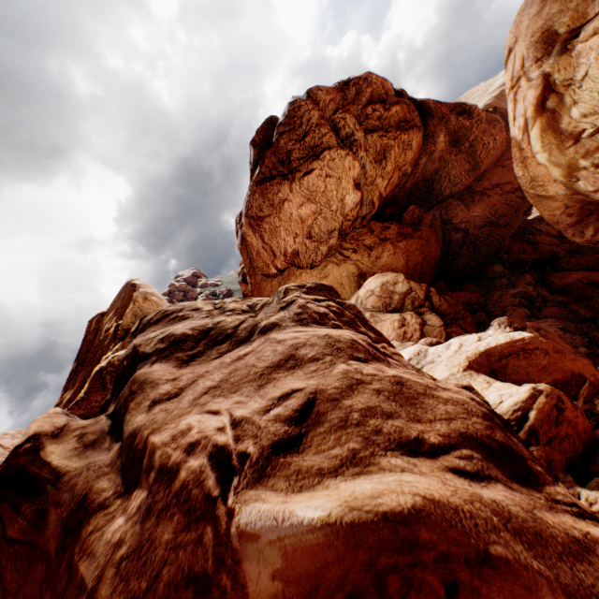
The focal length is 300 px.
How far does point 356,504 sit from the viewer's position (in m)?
4.30

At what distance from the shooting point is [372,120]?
27500mm

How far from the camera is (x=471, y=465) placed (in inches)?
222

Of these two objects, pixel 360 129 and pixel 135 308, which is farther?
pixel 360 129

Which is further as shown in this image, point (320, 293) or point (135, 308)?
point (135, 308)

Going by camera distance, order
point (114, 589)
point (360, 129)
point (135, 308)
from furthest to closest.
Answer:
point (360, 129)
point (135, 308)
point (114, 589)

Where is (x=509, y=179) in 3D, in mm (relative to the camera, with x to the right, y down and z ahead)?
(23349, -13365, 33281)

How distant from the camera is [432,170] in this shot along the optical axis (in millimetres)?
31625

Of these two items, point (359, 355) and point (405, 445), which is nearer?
point (405, 445)

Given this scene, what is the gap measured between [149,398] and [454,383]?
10.2 metres

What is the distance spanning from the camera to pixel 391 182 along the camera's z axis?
99.3 feet

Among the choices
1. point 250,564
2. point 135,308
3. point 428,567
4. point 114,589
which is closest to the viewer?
point 428,567

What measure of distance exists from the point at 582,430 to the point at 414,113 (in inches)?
1172

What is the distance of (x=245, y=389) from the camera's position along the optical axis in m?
7.51

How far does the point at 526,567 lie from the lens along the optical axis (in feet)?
13.0

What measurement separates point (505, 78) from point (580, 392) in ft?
58.5

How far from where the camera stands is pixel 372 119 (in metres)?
27.5

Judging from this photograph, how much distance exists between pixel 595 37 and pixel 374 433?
18.0 m

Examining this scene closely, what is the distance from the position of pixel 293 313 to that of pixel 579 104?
1584 centimetres

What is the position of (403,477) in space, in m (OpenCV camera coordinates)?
(1.72, 2.94, 4.93)

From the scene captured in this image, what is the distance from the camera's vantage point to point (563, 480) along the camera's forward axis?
330 inches

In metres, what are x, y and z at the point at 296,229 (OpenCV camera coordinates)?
(-0.33, -7.02, 30.14)

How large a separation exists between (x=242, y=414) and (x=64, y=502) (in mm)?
5216
